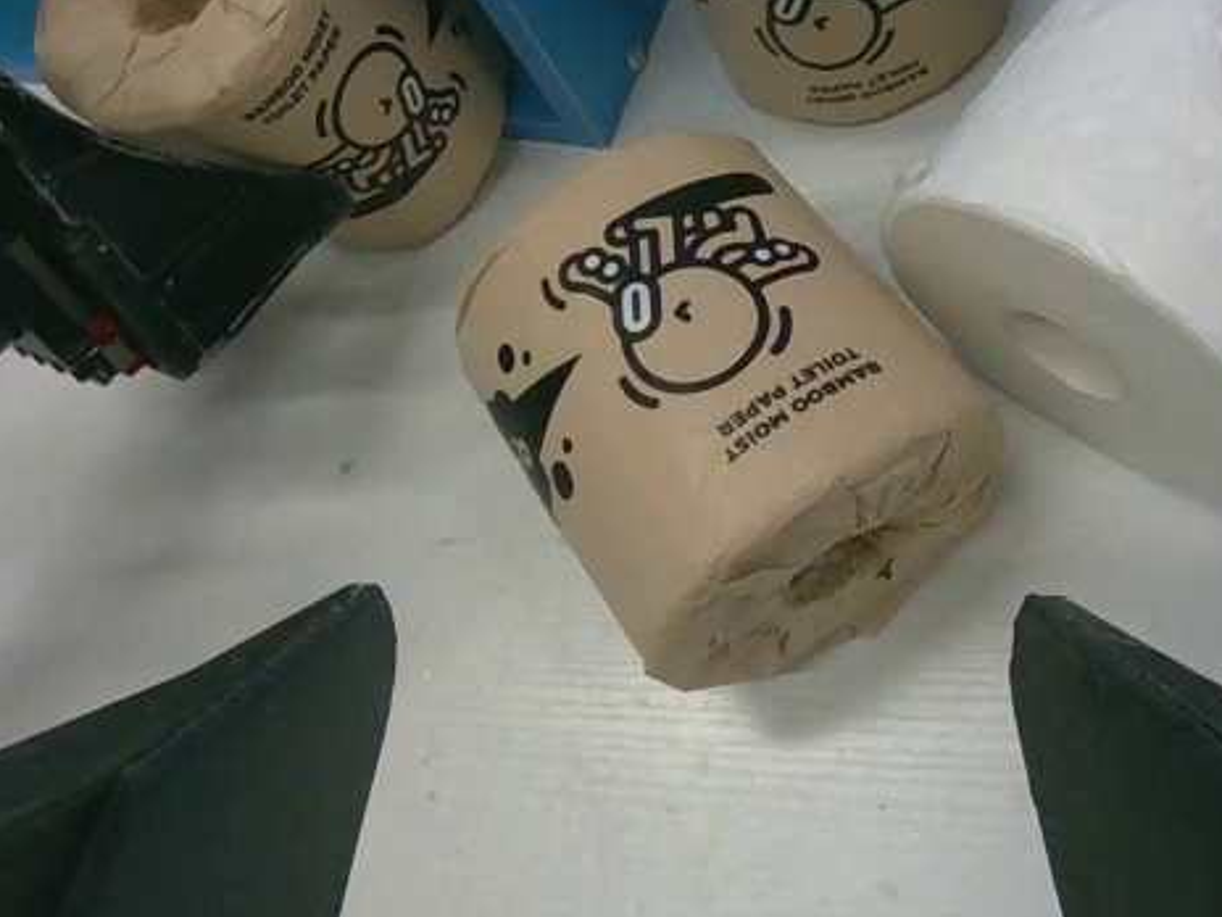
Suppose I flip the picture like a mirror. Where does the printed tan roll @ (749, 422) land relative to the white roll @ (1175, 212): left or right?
Right.
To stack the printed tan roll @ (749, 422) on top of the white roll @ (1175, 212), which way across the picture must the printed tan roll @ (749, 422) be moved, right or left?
Right.
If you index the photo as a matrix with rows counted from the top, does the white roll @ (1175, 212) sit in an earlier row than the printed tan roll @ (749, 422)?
Yes.
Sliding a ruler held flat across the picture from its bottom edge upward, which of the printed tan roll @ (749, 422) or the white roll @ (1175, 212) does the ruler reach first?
The printed tan roll.
